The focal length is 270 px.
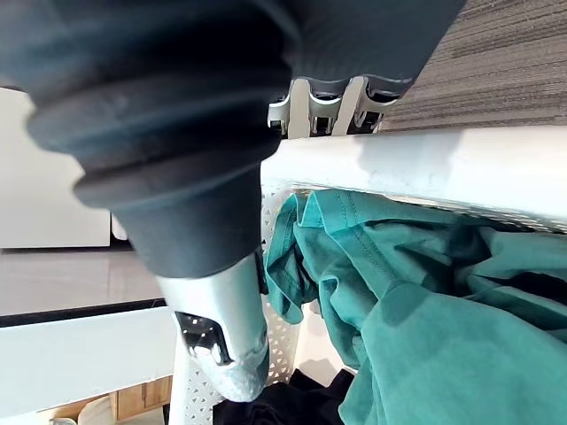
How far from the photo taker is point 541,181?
0.219 feet

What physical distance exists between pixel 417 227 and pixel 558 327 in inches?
2.48

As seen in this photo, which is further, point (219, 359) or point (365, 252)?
point (365, 252)

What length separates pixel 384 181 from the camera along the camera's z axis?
10.0 centimetres

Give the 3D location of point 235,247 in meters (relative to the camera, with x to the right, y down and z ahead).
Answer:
(-0.009, 0.006, 0.061)

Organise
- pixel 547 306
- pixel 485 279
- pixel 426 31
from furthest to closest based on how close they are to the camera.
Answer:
pixel 485 279 > pixel 547 306 > pixel 426 31

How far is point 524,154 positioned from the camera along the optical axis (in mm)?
70

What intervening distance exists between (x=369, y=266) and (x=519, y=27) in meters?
0.672

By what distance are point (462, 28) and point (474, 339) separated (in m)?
0.734

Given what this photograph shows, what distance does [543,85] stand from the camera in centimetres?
46.5

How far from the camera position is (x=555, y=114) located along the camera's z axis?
45.2 cm

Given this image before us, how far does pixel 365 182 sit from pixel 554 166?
54 mm

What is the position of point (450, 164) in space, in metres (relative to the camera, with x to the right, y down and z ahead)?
(0.053, -0.018, 0.081)

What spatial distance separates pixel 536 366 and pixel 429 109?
0.679 m

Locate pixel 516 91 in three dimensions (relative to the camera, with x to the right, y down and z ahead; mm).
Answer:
(452, -244, 495)

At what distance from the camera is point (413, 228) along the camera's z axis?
0.134 m

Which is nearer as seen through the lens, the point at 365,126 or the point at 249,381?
the point at 249,381

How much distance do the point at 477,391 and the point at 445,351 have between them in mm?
14

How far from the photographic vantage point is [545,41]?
461 millimetres

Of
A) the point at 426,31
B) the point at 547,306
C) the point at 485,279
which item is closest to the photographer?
the point at 426,31

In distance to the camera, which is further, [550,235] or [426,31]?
[550,235]

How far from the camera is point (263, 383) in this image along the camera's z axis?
8.6 cm

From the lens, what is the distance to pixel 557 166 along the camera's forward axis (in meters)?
0.064
